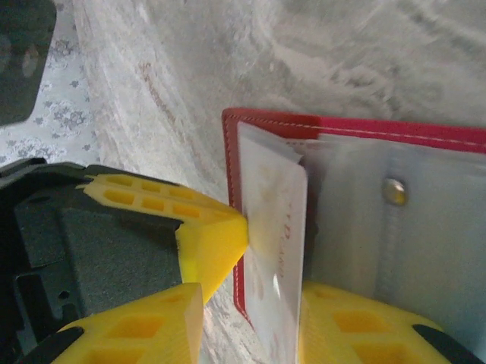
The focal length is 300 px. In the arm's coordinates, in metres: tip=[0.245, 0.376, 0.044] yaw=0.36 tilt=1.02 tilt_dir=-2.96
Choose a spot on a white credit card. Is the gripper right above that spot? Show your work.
White credit card: pixel (277, 228)
Where the gripper would land: (275, 282)
Error right in the image ≈ 0.001 m
Error up in the image ≈ 0.020 m
Image right, in the arm's axes = (cos(yaw), sin(yaw)) = (cos(0.36), sin(0.36)) = (0.936, 0.352)
Image up, in the arm's axes = (-sin(yaw), cos(yaw)) = (-0.352, 0.936)
Move = error right * image right + error up * image up = 0.001 * (0.936, 0.352) + 0.020 * (-0.352, 0.936) = (-0.006, 0.019) m
Goal = tip + move = (0.245, 0.376) + (-0.006, 0.019) = (0.239, 0.395) m
Distance to move = sqrt((-0.006)^2 + 0.019^2) = 0.01992 m
Lined up (within 0.02 m)? 0.01992 < 0.02, so yes
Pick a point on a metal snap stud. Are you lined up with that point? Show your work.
Metal snap stud: pixel (394, 192)
Where the gripper would land: (275, 282)
Error right in the image ≈ 0.030 m
Error up in the image ≈ 0.038 m
Image right, in the arm's axes = (cos(yaw), sin(yaw)) = (cos(0.36), sin(0.36)) = (0.936, 0.352)
Image up, in the arm's axes = (-sin(yaw), cos(yaw)) = (-0.352, 0.936)
Move = error right * image right + error up * image up = 0.030 * (0.936, 0.352) + 0.038 * (-0.352, 0.936) = (0.015, 0.046) m
Goal = tip + move = (0.245, 0.376) + (0.015, 0.046) = (0.260, 0.422) m
Distance to move = sqrt(0.015^2 + 0.046^2) = 0.048 m
Lined up (within 0.02 m)? 0.048 >= 0.02, so no
